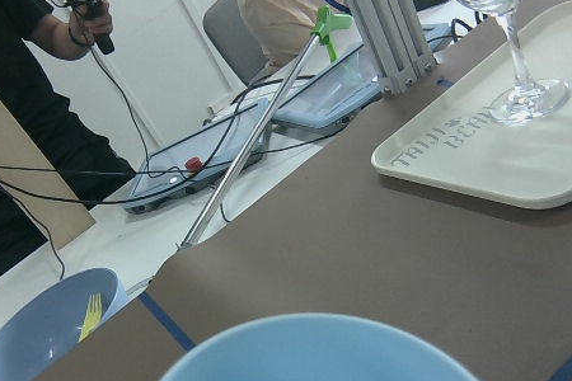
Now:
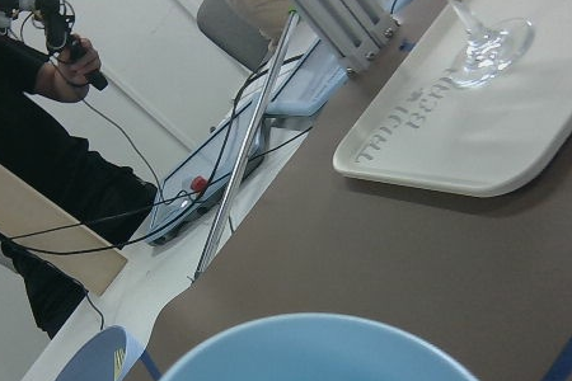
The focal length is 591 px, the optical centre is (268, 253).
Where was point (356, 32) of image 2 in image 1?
[402, 58]
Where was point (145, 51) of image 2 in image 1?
[137, 35]
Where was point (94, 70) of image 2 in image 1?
[104, 34]
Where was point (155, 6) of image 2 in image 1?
out of view
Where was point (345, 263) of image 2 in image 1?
[376, 243]
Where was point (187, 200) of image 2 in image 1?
[178, 176]
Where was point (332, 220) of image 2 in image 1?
[363, 207]
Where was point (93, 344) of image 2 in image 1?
[69, 282]
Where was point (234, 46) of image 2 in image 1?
[233, 54]
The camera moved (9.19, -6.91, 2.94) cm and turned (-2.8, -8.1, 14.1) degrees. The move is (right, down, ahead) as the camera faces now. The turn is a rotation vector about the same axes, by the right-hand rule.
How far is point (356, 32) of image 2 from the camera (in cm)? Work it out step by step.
Same point in image 1: (402, 58)
Lens distortion: small
Corrected for the turn = (402, 58) rotated by (2.8, 8.1, -14.1) degrees = (437, -22)
Shift in x = 437 - 356 = 81 px
Pixels from centre = 437 - 268 = 169 px
Depth = (focal length × move right - pixels from centre × move ahead) / shift = (591 × 9.19 - 169 × 2.94) / 81 = (5431.29 - 496.86) / 81 = 4934.43 / 81 = 60.9 cm
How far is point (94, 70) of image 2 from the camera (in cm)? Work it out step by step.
Same point in image 1: (104, 34)
Lens distortion: small
Corrected for the turn = (104, 34) rotated by (2.8, 8.1, -14.1) degrees = (138, 45)
Shift in x = 138 - 94 = 44 px
Pixels from centre = 138 - 268 = -130 px
Depth = (focal length × move right - pixels from centre × move ahead) / shift = (591 × 9.19 - (-130) × 2.94) / 44 = (5431.29 - (-382.2)) / 44 = 5813.49 / 44 = 132.1 cm
